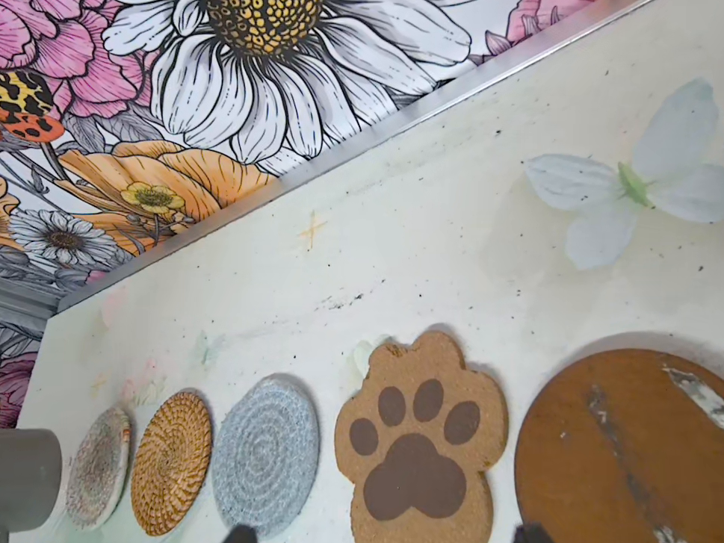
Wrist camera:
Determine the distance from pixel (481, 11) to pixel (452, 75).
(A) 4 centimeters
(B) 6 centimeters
B
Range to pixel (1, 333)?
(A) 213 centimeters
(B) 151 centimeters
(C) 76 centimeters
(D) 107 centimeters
C
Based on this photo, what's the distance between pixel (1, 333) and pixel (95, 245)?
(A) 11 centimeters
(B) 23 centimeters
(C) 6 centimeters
B
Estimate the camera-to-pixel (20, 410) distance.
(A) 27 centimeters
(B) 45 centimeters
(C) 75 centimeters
C
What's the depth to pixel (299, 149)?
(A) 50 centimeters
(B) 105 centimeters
A
